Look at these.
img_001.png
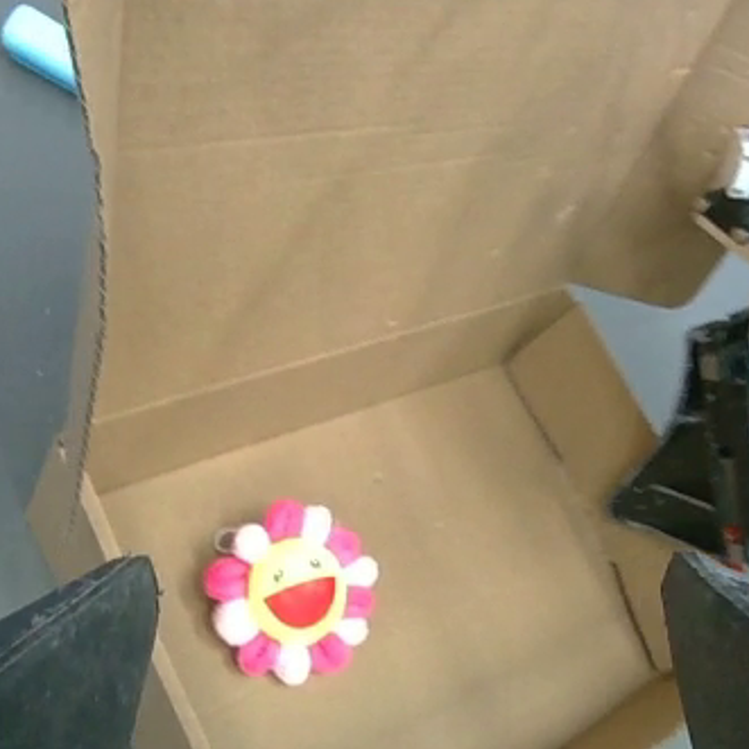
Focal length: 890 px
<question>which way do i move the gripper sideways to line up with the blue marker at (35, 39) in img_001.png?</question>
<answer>left</answer>
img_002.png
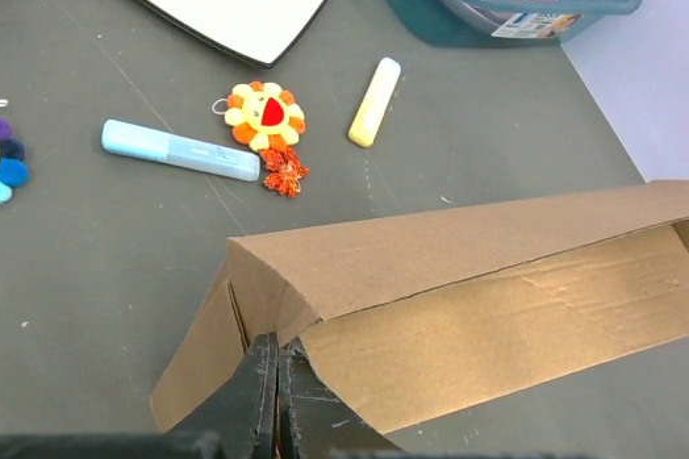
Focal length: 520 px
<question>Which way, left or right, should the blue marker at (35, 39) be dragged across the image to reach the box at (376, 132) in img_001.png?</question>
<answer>right</answer>
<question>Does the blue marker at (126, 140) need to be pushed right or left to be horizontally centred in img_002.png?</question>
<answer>right</answer>
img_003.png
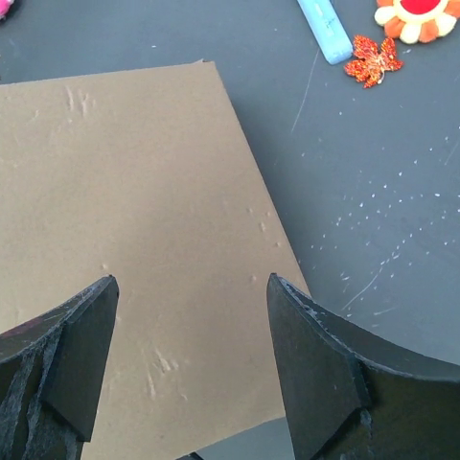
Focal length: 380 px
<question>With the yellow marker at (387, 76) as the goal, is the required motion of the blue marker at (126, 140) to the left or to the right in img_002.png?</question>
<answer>right</answer>
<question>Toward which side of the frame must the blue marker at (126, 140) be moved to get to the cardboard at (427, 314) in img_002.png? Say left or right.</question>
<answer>right</answer>
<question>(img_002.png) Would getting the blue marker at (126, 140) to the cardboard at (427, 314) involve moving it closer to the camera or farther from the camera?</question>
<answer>closer</answer>
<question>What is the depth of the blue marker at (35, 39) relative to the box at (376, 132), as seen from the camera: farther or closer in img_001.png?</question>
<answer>farther</answer>
